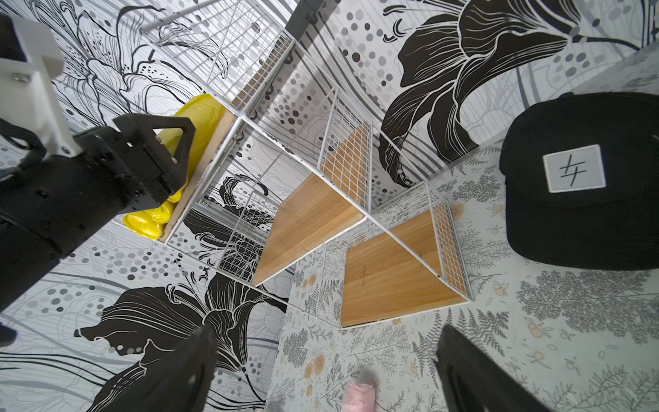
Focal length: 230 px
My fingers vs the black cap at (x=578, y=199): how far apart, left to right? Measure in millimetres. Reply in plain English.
Compared with the fingertips, the black cap at (x=578, y=199) sits off to the side by 312 mm right.
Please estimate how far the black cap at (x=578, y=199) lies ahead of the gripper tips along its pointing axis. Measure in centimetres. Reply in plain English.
The approach depth from the fingertips to the black cap at (x=578, y=199) is about 20.1 cm.
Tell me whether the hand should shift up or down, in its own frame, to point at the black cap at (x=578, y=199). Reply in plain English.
To aim directly at the black cap at (x=578, y=199), the end effector must shift, in its own frame, down.
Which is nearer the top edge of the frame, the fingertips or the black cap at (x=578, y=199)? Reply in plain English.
The black cap at (x=578, y=199) is nearer the top of the frame than the fingertips.
